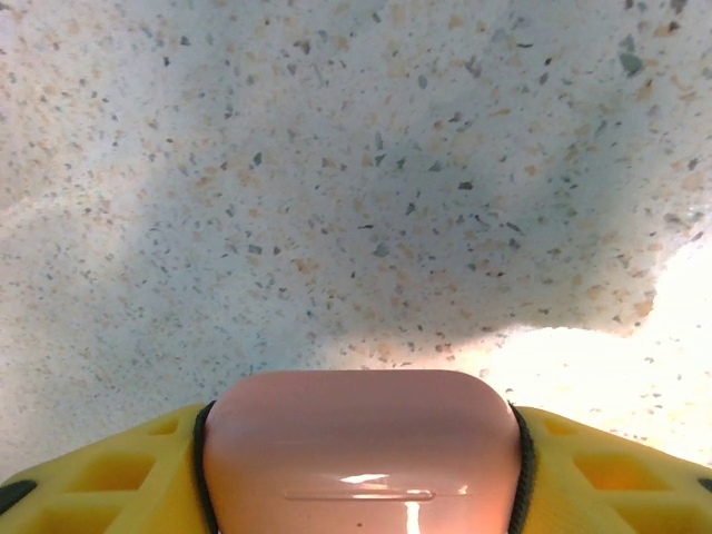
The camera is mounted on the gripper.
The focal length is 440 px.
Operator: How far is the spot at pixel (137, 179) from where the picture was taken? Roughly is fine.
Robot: ~13 centimetres
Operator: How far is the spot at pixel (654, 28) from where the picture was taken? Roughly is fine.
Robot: ~7 centimetres
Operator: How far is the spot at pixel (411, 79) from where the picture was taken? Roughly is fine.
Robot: ~9 centimetres
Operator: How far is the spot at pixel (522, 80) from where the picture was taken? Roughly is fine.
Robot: ~8 centimetres
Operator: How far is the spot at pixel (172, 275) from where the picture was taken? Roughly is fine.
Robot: ~15 centimetres
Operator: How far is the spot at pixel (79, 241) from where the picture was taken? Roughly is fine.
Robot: ~16 centimetres
